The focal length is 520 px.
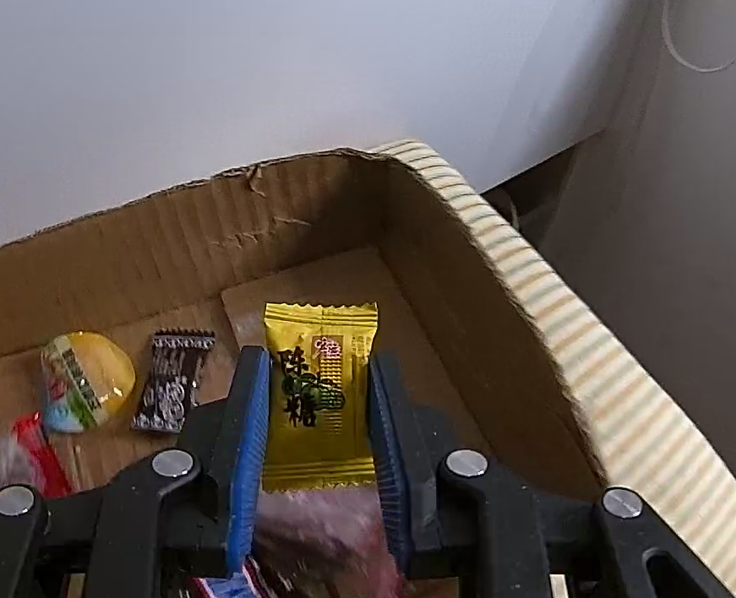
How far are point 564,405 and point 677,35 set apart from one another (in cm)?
40.8

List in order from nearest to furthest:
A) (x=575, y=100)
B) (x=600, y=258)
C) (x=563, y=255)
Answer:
(x=575, y=100)
(x=600, y=258)
(x=563, y=255)

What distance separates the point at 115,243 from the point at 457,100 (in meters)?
0.256

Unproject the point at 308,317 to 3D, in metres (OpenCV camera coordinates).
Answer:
(-0.014, 0.004, 0.126)

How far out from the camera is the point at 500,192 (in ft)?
1.898

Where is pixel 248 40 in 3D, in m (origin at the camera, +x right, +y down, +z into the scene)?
(-0.055, -0.122, 0.221)

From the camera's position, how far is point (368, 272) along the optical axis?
242 millimetres

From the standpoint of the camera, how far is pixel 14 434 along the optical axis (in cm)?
15.3

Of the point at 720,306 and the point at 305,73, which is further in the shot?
the point at 720,306

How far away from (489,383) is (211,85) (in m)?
0.185

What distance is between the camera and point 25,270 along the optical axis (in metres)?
0.179

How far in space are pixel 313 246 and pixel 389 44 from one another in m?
0.132

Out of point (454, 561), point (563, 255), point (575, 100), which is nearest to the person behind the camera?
point (454, 561)

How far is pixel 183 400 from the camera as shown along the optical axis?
194 millimetres

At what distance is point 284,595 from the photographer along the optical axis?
0.504ft

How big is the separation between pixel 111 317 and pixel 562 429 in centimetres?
18.9

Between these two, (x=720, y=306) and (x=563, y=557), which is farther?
(x=720, y=306)

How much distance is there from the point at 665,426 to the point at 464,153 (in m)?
0.267

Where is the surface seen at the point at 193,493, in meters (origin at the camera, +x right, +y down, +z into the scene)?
(-0.027, 0.032, 0.077)

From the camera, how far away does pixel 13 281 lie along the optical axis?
0.179 m

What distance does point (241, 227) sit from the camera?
0.700 ft

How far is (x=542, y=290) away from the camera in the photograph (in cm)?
24.6

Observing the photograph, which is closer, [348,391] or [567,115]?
[348,391]
